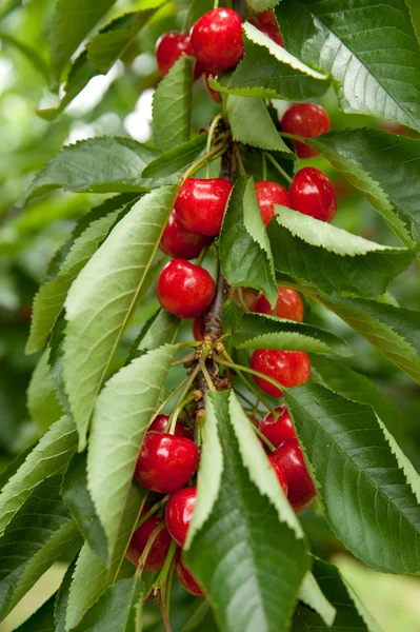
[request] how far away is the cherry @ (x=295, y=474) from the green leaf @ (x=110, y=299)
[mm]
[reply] Just about 90 millimeters.
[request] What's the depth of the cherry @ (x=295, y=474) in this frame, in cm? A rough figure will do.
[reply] Its depth is about 38 centimeters.
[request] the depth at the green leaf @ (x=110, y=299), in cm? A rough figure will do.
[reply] That's 36 centimeters.
